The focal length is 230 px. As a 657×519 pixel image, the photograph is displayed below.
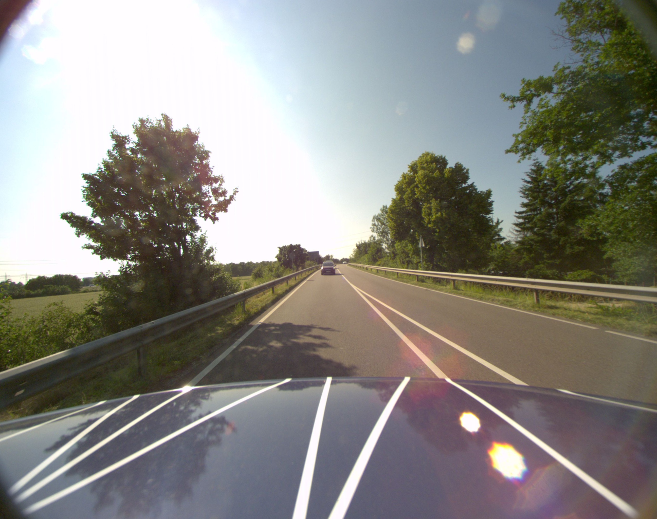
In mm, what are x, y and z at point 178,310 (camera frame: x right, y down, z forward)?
(-4844, 1545, 7400)

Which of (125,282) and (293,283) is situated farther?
(293,283)

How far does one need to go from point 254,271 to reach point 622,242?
3220cm

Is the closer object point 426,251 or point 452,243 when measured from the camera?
point 452,243

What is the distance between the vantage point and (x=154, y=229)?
7.82m

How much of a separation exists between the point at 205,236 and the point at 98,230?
3.06 meters

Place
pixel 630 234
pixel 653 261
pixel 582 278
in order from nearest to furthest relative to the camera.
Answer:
pixel 630 234 < pixel 653 261 < pixel 582 278

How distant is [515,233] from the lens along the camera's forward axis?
3350cm

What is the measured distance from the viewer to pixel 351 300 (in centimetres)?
975

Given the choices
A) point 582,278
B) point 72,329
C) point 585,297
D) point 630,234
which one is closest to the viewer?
point 585,297

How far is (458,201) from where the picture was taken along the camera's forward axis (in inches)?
658

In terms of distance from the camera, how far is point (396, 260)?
28.7m

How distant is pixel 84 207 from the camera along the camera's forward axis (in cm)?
698

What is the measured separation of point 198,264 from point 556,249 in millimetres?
38783

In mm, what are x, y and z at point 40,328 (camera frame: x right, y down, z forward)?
(-7160, 1647, 5712)

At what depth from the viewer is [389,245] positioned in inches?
1366

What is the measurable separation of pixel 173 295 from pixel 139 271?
128 cm

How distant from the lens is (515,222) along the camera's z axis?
33.6 metres

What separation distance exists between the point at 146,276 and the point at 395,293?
394 inches

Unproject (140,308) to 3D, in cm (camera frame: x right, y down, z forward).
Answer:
(-575, 142, 703)

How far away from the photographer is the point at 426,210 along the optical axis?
1569 cm

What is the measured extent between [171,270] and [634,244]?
14.6 meters

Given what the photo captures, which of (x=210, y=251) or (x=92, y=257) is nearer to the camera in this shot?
(x=92, y=257)
